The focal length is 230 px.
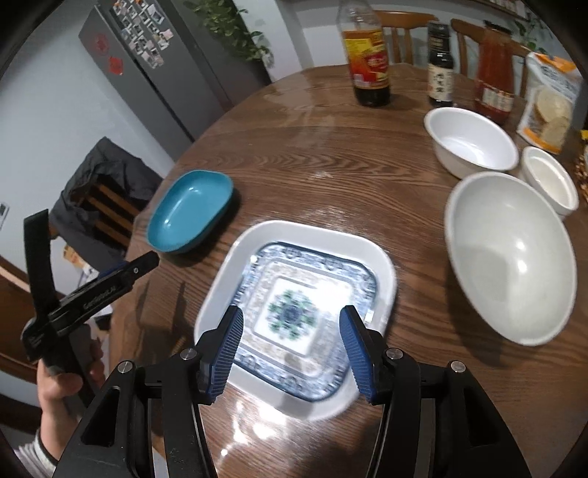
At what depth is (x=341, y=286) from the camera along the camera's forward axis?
0.590 ft

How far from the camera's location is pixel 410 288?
169 mm

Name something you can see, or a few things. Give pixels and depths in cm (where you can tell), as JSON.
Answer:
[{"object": "blue dish", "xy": [189, 211], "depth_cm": 29.6}, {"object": "patterned plate", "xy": [294, 313], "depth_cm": 18.1}, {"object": "large white bowl", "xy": [511, 257]}, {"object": "white plate", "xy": [323, 239], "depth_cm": 19.0}, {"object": "snack bag", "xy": [549, 103]}]

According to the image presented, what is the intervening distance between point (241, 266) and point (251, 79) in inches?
52.74

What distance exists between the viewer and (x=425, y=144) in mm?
234

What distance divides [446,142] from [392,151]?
0.08 metres

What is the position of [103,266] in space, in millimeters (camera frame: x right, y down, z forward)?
(-713, 55, 636)

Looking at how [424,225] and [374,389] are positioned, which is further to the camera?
[424,225]

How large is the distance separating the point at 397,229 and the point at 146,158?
1908 millimetres

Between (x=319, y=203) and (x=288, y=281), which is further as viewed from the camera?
(x=319, y=203)

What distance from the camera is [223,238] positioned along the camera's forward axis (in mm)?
257

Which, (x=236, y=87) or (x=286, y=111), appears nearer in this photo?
(x=286, y=111)

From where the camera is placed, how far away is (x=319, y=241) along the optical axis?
19.3 centimetres

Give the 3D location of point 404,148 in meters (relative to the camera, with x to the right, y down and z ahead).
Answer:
(0.142, -0.131, 0.240)

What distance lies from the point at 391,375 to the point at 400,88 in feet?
1.53

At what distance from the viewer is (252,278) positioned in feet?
0.69

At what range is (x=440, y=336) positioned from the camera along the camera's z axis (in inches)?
5.62

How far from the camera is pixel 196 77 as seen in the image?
799 millimetres
